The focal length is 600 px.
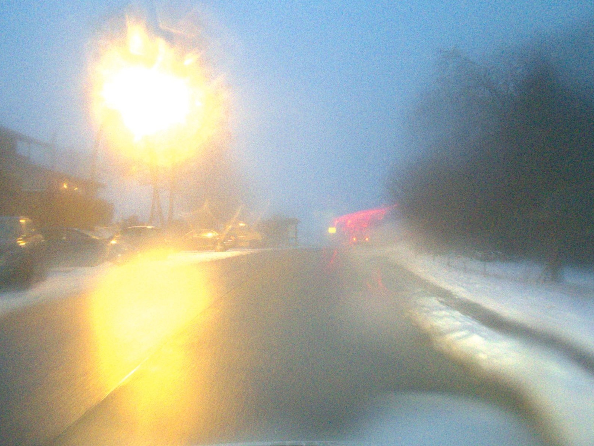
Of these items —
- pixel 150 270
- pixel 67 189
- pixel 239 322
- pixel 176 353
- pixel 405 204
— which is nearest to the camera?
pixel 176 353

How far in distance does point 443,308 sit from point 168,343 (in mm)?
4758

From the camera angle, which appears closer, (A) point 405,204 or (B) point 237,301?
(B) point 237,301

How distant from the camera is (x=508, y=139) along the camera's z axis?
73.5ft

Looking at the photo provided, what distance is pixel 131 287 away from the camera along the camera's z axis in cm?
1439

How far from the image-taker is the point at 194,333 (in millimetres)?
8359

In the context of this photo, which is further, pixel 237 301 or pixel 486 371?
pixel 237 301

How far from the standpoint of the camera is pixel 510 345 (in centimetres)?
678

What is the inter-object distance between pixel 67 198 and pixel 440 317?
25.2 m

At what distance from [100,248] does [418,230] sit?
17.9 m

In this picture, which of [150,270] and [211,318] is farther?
[150,270]

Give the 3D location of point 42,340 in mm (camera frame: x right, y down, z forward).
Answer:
(-3321, 1462, 7787)

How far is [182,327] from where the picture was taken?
893 cm

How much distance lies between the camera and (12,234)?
12.8m

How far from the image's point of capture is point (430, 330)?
8811 millimetres

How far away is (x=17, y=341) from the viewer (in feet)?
25.1

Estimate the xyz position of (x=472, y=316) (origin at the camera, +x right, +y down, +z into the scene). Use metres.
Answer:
(2.72, 1.38, 9.36)

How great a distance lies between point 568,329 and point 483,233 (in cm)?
1374

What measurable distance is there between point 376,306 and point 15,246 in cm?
783

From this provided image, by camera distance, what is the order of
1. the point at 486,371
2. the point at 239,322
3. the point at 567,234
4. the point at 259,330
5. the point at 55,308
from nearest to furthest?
the point at 486,371, the point at 259,330, the point at 239,322, the point at 55,308, the point at 567,234

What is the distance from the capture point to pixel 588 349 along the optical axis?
23.0 feet

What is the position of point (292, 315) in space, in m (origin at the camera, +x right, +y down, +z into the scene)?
(-0.08, 1.48, 10.07)

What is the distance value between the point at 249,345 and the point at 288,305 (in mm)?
3877
